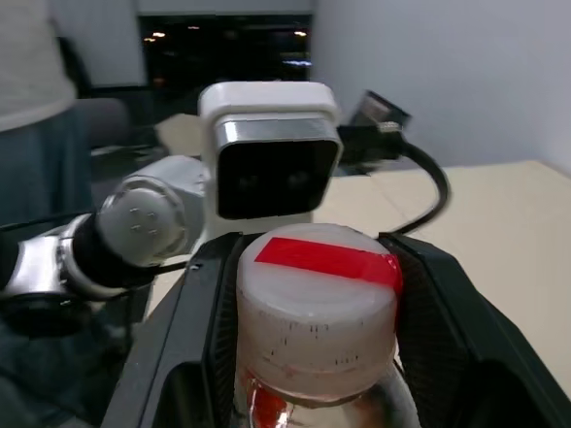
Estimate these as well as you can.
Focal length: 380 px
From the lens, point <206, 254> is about 3.2 inches away.
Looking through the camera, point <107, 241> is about 9.5 inches away.
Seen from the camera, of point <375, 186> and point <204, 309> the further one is point <375, 186>.
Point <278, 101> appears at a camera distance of 4.8 inches.
